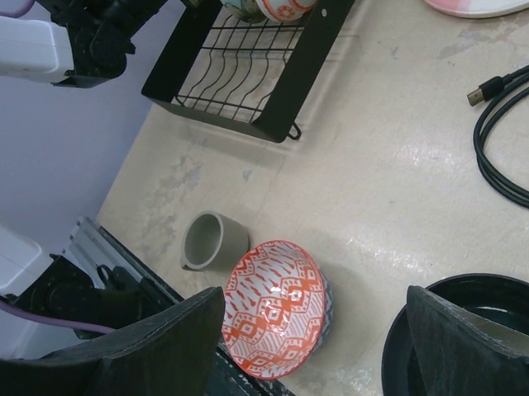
Input: Which lies at a smaller distance from the gripper's fingertips, the black plate located at 495,296 or the cup?
Output: black plate
Input: Which horizontal direction in the frame should the gripper slide to get away from the bowl located at 278,297?
Output: right
Input: Moving 29 cm along the pointing direction, do the gripper's fingertips overshoot the bowl located at 278,297? True or false?
Output: True.
